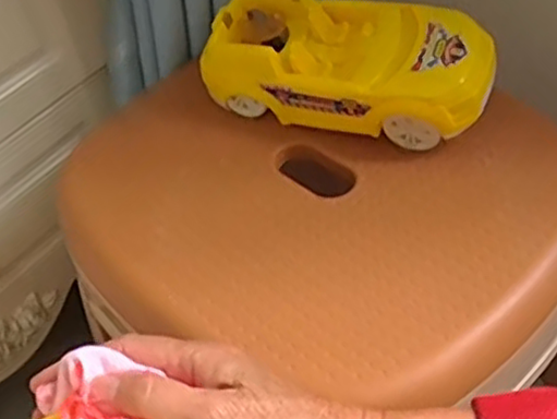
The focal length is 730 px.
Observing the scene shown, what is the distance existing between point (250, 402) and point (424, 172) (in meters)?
0.224

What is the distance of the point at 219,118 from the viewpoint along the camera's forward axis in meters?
0.510

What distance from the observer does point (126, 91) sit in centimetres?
59.9

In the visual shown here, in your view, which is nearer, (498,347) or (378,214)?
(498,347)

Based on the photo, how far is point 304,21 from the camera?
19.12 inches

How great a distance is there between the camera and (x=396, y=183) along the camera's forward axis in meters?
0.454

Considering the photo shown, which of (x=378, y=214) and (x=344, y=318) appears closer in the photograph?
(x=344, y=318)

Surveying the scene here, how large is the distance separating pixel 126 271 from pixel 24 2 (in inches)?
8.82

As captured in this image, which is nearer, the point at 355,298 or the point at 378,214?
the point at 355,298

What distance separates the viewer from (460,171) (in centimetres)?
45.1

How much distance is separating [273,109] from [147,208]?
0.106m

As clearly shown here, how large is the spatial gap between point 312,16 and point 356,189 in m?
0.123

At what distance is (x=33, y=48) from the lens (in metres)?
0.546

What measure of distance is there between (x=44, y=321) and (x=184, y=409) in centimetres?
41.6

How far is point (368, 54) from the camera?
0.466 metres

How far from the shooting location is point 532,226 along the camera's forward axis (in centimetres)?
40.8

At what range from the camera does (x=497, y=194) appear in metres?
0.433

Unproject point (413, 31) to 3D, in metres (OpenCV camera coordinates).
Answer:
(0.085, -0.111, 0.461)

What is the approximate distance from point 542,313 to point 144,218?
9.39 inches

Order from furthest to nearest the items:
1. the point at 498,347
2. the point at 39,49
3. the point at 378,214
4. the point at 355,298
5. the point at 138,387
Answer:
the point at 39,49 > the point at 378,214 > the point at 355,298 > the point at 498,347 > the point at 138,387

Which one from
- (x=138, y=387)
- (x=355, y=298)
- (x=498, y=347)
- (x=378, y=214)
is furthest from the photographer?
(x=378, y=214)

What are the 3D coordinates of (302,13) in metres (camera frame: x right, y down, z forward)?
(0.016, -0.130, 0.493)

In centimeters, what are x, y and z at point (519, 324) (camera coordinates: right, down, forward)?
(12.0, 5.7, 35.9)
